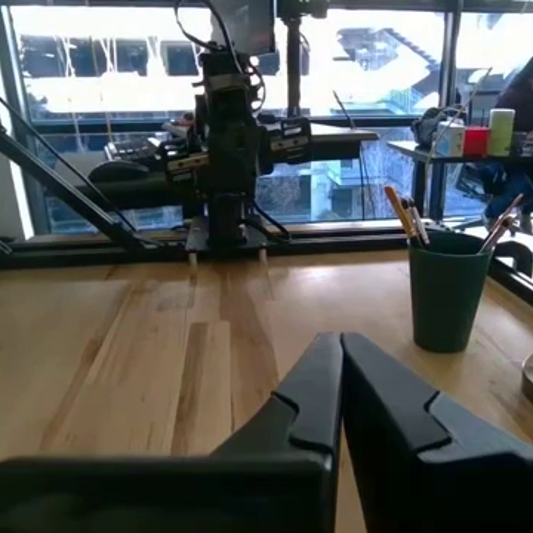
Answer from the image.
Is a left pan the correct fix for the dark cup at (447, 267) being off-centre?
no
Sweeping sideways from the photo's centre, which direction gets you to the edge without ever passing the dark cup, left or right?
left
